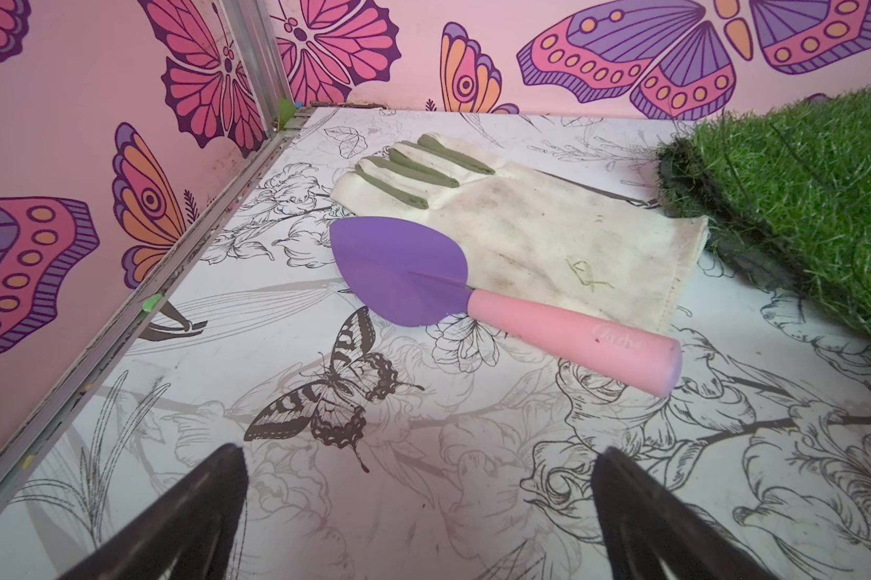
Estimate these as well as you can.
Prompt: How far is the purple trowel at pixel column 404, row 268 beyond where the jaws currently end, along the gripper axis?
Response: 14.2 centimeters

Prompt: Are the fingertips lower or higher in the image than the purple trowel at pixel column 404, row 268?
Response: lower

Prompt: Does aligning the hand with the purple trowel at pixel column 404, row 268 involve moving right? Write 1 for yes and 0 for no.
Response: 0

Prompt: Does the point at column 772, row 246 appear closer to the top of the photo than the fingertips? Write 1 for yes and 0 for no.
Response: 1

